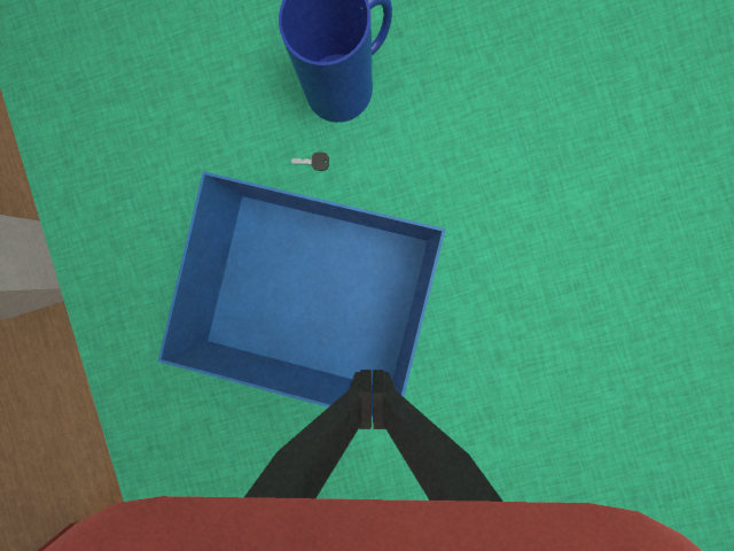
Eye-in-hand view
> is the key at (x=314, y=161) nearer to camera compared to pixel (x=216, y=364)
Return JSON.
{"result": false}
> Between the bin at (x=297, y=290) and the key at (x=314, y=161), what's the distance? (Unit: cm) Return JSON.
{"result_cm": 17.3}
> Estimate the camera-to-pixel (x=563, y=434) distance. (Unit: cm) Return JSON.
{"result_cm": 32.8}
